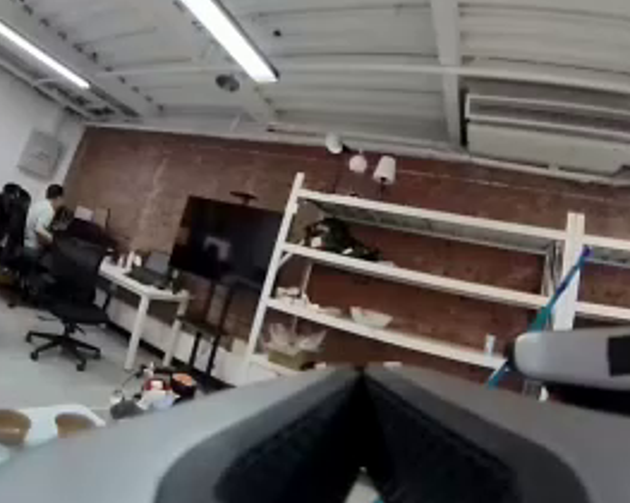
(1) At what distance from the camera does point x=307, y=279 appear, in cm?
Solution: Approximately 310.7 cm.
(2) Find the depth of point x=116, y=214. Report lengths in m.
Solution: Approximately 4.334 m.
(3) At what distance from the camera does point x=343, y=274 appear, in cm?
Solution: Approximately 300.2 cm.
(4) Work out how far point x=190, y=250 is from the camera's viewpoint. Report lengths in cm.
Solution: Approximately 322.5 cm.
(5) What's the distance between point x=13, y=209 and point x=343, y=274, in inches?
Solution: Approximately 130.0 in.
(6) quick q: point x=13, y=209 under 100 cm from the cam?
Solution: No.
